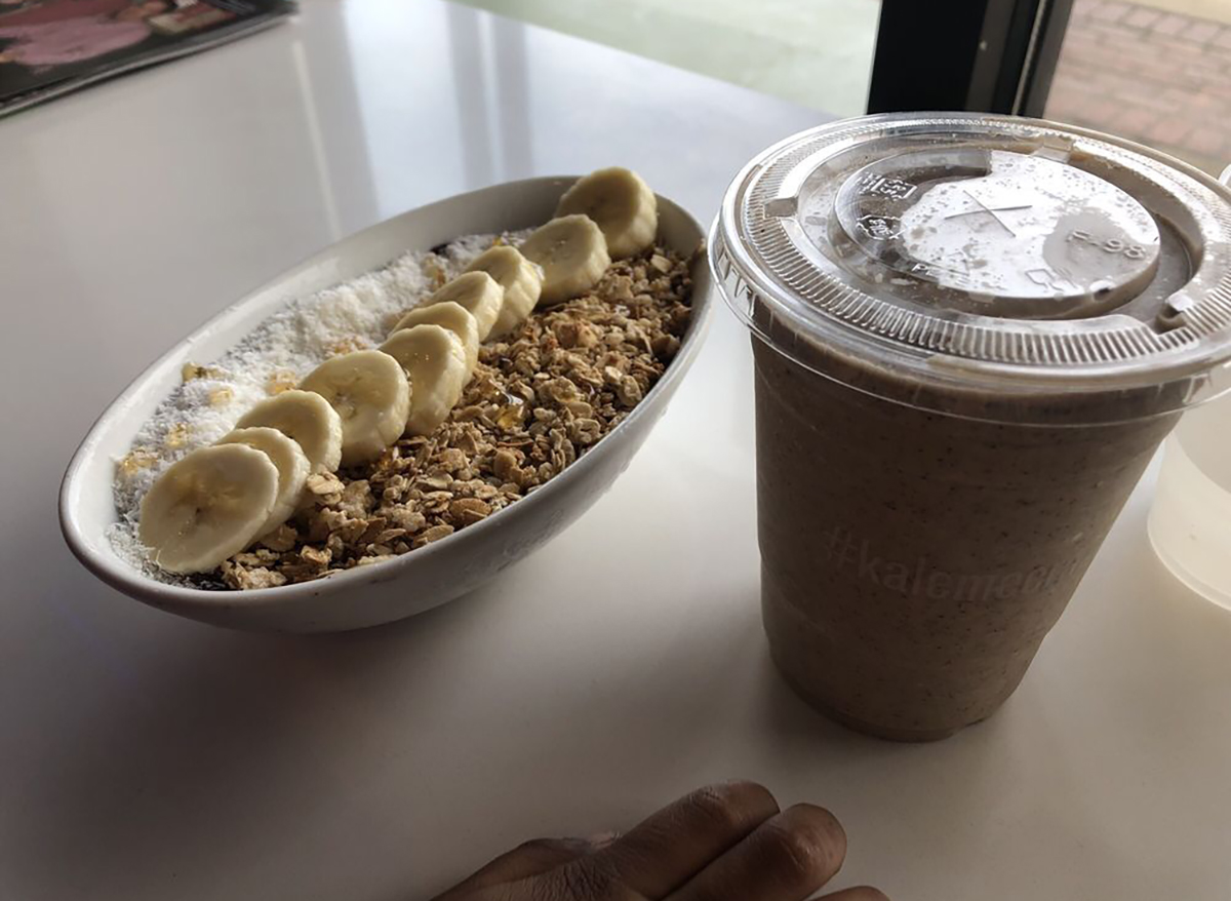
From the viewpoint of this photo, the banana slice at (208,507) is 14.8 inches away.
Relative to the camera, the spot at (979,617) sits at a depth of 13.6 inches.
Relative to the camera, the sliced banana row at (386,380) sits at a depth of 15.8 inches.
